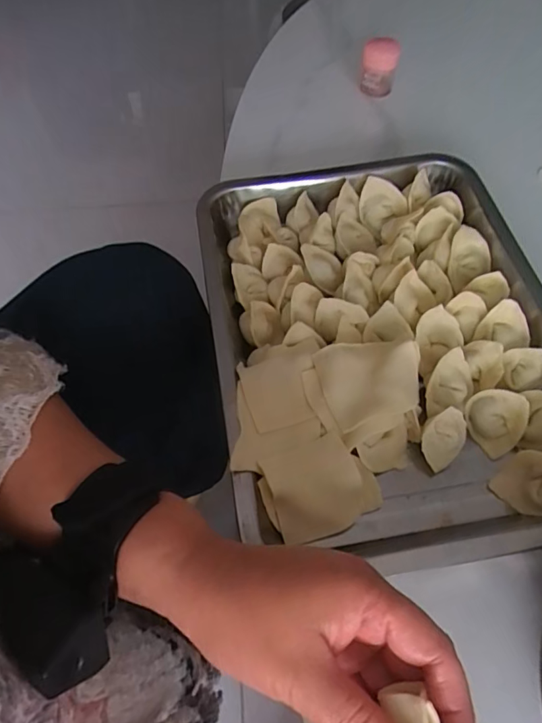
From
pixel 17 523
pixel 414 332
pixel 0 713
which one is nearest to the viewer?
pixel 0 713

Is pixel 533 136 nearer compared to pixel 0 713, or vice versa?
pixel 0 713

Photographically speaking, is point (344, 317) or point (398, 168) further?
point (398, 168)

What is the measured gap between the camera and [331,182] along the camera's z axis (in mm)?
454

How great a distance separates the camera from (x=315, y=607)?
0.19 meters

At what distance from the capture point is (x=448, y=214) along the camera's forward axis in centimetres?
41.9

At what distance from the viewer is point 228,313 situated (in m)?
0.40

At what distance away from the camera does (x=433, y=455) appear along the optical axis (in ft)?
1.10

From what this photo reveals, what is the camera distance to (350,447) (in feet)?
1.05

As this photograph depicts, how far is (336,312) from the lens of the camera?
0.38 m

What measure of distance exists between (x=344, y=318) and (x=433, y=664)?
0.797 feet

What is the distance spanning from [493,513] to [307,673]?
7.75 inches

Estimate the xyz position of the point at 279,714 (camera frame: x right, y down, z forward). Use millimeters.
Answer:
(10, 427, 586)

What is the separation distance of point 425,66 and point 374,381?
0.65m

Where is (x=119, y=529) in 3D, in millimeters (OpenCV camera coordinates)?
(-69, 77, 221)

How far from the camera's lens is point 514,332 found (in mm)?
369

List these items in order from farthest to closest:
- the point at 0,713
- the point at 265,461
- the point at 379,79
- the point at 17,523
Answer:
the point at 379,79 → the point at 265,461 → the point at 17,523 → the point at 0,713

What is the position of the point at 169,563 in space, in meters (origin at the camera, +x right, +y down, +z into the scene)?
(-0.043, 0.086, 0.206)

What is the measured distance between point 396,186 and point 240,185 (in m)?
0.14

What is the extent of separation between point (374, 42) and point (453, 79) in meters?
0.29

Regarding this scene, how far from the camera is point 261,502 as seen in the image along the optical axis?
0.997 ft

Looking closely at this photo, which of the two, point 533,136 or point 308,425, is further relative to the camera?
point 533,136

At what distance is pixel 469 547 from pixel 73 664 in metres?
0.21
